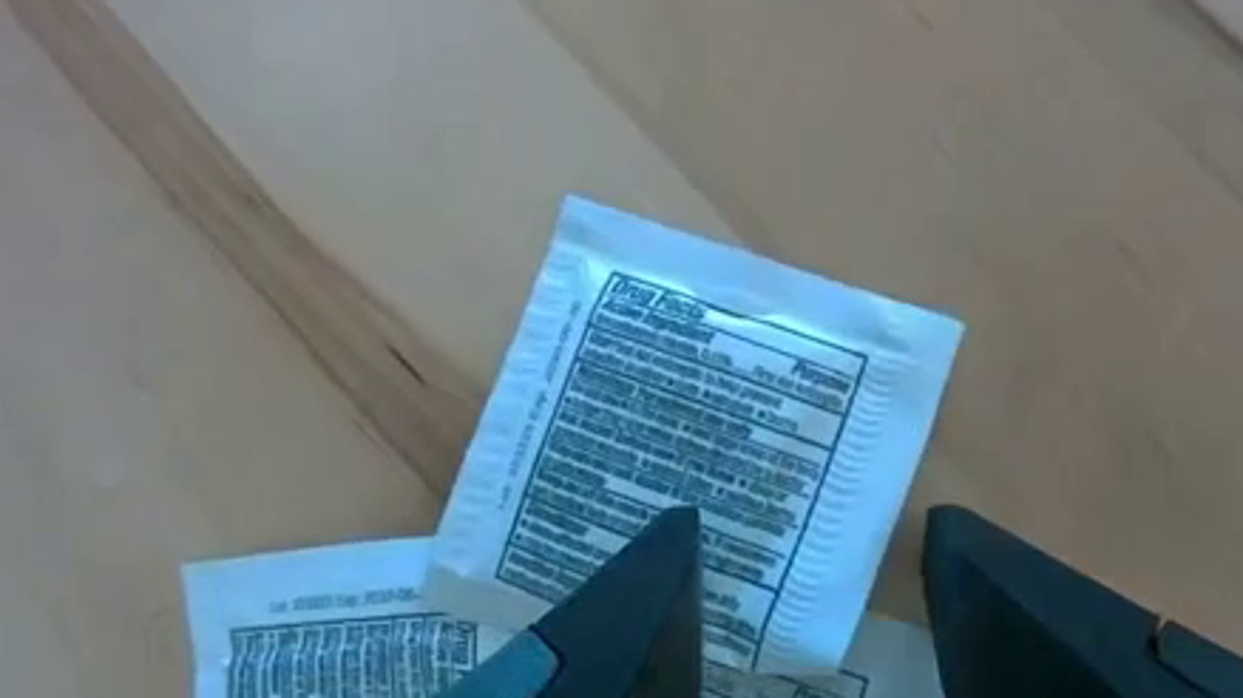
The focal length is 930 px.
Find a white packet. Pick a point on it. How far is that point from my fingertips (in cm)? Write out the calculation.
Where the fingertips would meet: at (837, 557), depth ≈ 10.9 cm
White packet: at (725, 381), depth ≈ 11.3 cm
Ahead = object depth − fingertip depth = 11.3 − 10.9 = 0.4 cm
Right of the fingertips ≈ -1.3 cm
Down from the fingertips ≈ -2.1 cm
Distance = √(ahead² + right² + down²) = √(0.4² + (-1.3)² + (-2.1)²) = 2.5 cm
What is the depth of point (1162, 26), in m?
0.104
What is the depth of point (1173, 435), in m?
0.105
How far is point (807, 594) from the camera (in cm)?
11.1
